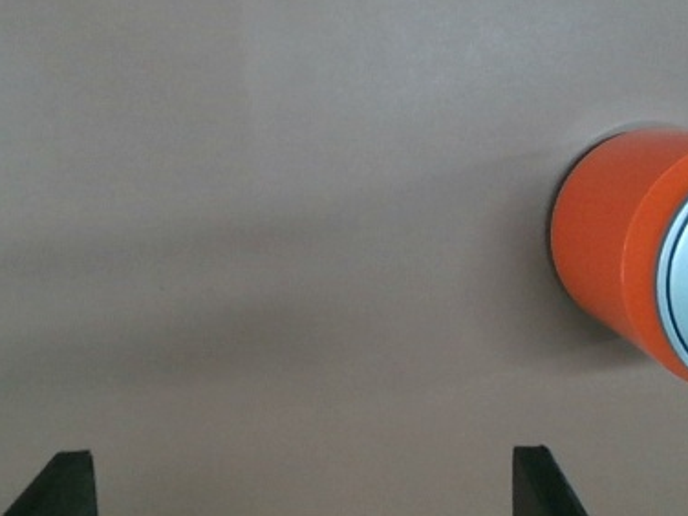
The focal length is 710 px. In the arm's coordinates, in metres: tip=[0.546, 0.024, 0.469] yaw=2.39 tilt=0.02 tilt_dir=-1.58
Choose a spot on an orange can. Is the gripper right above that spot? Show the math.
Orange can: at (677, 271)
Going straight down, the gripper lands at: (341, 212)
Gap right in the image ≈ 0.213 m
Gap up in the image ≈ -0.016 m
Image right, in the arm's axes = (cos(yaw), sin(yaw)) = (cos(2.39), sin(2.39)) = (-0.731, 0.683)
Image up, in the arm's axes = (-sin(yaw), cos(yaw)) = (-0.683, -0.731)
Move = gap right * image right + gap up * image up = 0.213 * (-0.731, 0.683) + (-0.016) * (-0.683, -0.731) = (-0.145, 0.157) m
Goal = tip + move = (0.546, 0.024) + (-0.145, 0.157) = (0.401, 0.181) m
Distance to move = sqrt((-0.145)^2 + 0.157^2) = 0.214 m
Lined up (within 0.02 m)? 0.214 >= 0.02, so no
